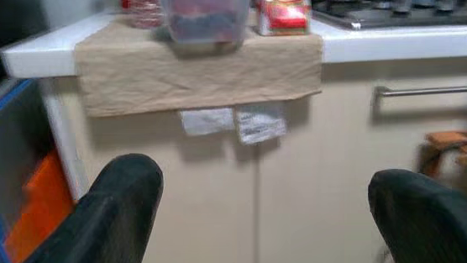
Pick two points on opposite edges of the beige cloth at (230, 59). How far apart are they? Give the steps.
Actual size ~ 34.3 cm
Opposite edges: (76, 73), (320, 52)
Size in pixels = sqrt((320 - 76)**2 + (73 - 52)**2) = 245 px
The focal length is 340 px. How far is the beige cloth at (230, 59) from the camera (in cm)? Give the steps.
Distance = focal length * actual size / size in pixels = 340 * 34.3 / 245 = 47.6 cm
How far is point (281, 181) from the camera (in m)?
0.616
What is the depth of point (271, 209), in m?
0.645
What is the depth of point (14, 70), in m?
0.464
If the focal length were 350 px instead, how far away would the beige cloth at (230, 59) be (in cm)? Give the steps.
Distance = focal length * actual size / size in pixels = 350 * 34.3 / 245 = 49.0 cm
